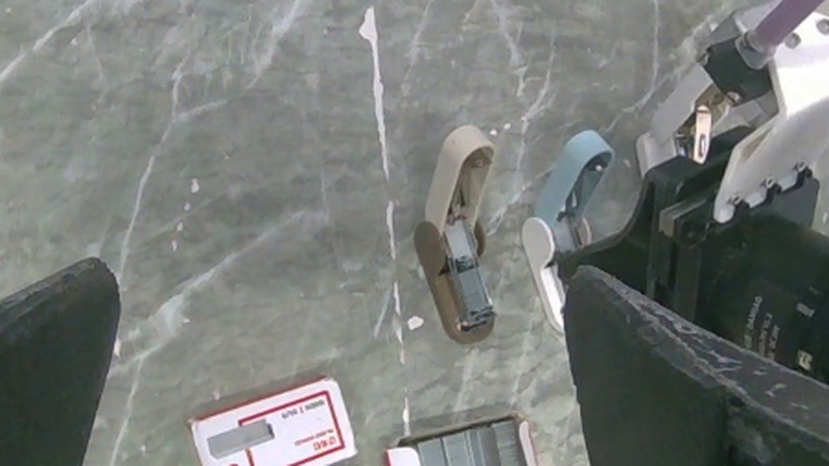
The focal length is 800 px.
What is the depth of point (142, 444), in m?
0.341
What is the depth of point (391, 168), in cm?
42.5
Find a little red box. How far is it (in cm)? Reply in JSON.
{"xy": [277, 437], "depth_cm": 34.7}
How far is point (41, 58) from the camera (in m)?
0.372
